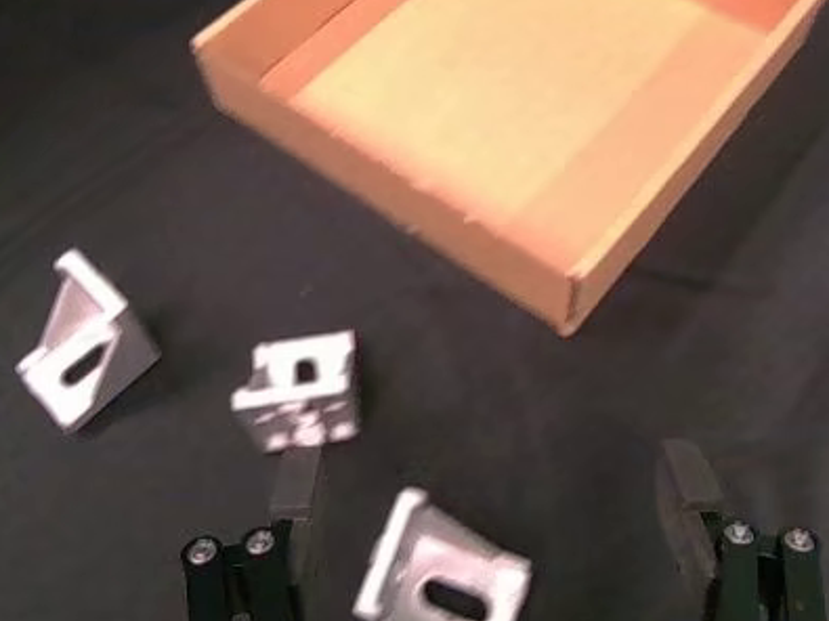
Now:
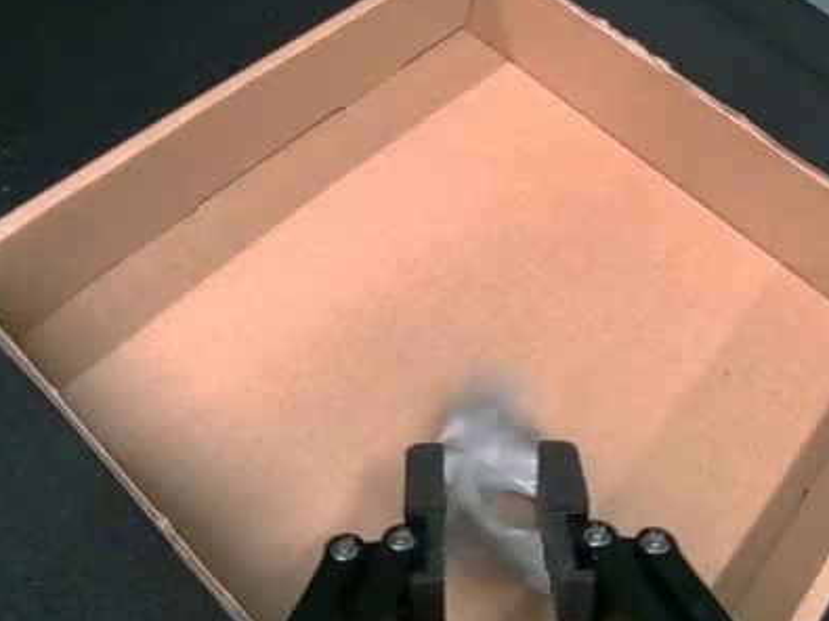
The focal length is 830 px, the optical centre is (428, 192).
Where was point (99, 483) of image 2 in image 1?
[296, 161]
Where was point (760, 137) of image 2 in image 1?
out of view
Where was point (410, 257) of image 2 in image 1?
[459, 33]
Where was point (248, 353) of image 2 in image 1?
[369, 91]
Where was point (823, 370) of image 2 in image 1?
[737, 59]
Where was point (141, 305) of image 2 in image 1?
[301, 77]
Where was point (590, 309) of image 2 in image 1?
[578, 45]
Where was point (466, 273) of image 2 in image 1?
[496, 37]
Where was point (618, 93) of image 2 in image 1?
out of view
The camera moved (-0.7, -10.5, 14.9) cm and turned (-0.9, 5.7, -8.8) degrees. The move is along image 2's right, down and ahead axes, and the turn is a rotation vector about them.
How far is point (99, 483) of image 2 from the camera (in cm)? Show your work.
In image 1: (296, 161)
Lens distortion: small
With the camera's turn undone = (296, 161) rotated by (0.9, -5.7, 8.8) degrees = (217, 121)
Disparity in y = 121 - 483 = -362 px
Pixels from centre = 121 - 192 = -71 px
Depth = (focal length * move down - pixels from centre * move ahead) / disparity = (830 * (-10.5) - (-71) * 14.9) / (-362) = (-8715 - (-1057.9)) / (-362) = -7657.1 / (-362) = 21.2 cm
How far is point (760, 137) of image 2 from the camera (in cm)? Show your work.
In image 1: out of view, so can't triangulate
Depth ~ 25.9 cm
